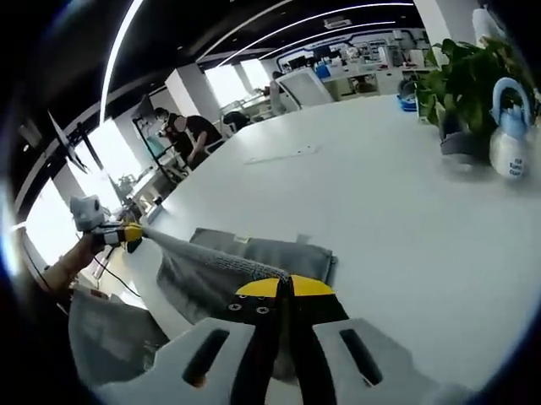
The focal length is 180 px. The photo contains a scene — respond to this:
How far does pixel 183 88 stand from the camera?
3339mm

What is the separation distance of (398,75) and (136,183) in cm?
452.9

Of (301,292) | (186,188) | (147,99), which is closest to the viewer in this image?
(301,292)

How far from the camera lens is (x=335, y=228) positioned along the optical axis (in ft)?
0.900

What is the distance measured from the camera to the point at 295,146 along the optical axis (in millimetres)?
587

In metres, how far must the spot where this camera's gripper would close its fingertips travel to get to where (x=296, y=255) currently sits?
0.137

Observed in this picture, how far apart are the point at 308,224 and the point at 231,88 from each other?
593.6 cm

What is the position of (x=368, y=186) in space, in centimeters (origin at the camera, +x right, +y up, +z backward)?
(16.8, 1.9, -31.1)

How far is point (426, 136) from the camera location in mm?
343

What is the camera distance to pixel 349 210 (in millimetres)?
289

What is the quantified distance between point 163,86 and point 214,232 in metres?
5.510

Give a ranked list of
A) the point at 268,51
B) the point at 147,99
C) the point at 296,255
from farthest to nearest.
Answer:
the point at 268,51 > the point at 147,99 > the point at 296,255

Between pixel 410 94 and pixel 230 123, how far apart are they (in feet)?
8.782

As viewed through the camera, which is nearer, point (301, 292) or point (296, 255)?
point (301, 292)

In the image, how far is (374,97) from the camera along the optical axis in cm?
74.2

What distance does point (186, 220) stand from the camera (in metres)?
0.506

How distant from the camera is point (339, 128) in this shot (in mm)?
567

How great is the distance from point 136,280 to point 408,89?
1120 millimetres

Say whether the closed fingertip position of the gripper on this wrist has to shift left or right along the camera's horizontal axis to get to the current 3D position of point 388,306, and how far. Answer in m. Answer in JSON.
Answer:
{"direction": "right", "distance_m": 0.115}

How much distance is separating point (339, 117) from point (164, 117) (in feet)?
9.794

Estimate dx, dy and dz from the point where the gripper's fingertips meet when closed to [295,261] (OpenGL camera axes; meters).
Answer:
(0.012, -0.041, -0.124)

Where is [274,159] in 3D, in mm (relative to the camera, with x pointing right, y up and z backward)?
(-17, 120, -570)

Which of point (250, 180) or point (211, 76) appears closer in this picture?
point (250, 180)

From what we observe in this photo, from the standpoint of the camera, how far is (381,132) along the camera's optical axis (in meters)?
0.442

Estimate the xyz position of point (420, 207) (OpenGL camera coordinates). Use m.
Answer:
(0.227, -0.018, -0.222)

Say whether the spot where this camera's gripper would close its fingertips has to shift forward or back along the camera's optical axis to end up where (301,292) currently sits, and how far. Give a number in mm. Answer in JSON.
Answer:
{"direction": "back", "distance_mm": 40}

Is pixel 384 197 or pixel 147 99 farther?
pixel 147 99
